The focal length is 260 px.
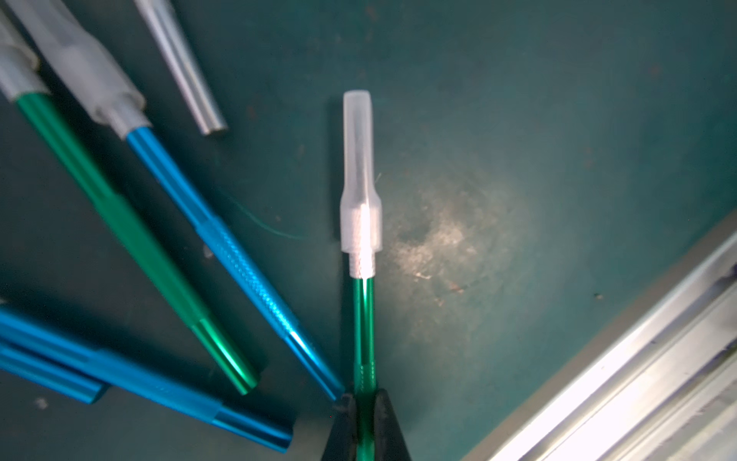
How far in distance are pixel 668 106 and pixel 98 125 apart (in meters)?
0.181

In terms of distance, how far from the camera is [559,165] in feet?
0.293

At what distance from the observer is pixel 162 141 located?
0.245 feet

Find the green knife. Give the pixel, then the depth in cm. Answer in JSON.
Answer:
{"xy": [363, 319], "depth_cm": 8.5}

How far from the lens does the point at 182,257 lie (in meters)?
0.082

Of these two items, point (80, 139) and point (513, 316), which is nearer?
point (80, 139)

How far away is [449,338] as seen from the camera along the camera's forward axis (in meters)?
0.097

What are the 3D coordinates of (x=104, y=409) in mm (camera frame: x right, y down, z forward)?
(-90, 53, 89)

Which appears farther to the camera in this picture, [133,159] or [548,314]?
[548,314]

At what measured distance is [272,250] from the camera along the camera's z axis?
84mm

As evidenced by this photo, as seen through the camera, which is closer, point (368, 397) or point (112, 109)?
point (112, 109)

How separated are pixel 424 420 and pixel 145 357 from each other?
10.4cm

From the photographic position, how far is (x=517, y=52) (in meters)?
0.081

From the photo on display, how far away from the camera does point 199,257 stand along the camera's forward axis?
0.269 ft

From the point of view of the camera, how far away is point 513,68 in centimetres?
8.1

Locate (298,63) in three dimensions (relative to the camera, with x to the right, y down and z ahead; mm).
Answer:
(-19, -49, 75)

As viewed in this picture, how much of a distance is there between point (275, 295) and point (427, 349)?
2.30 inches
